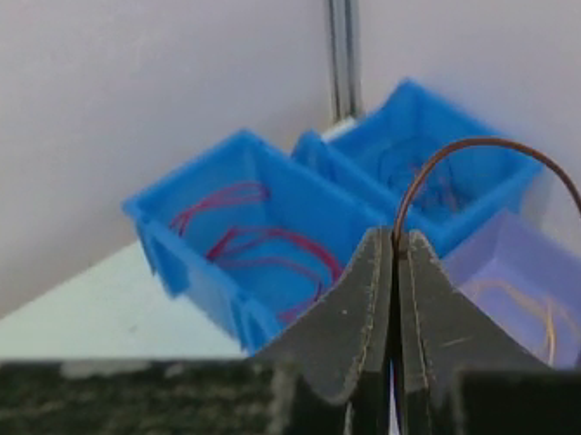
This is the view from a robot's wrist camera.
- how far away is the spot at <129, 144> from the camera in this shot
Use cm.
- 76.7 centimetres
- how far away is the spot at <574, 84> from the camera in this shot
Use cm.
- 60.3 centimetres
- how far away is the spot at <514, 33> from the camera in this shot
Use cm.
- 63.4 centimetres
- how far away is the spot at <104, 165> from the camera in this shot
Use cm.
- 76.4 centimetres
- how far away is the spot at <363, 28> from the camera in this shot
Use cm.
- 83.2 centimetres
- how far away is the spot at <250, 219> from the camera in this shot
Use cm.
- 77.3 centimetres
- Compute the depth of the spot at <54, 203> in camera coordinates. Use cm.
- 75.2 centimetres
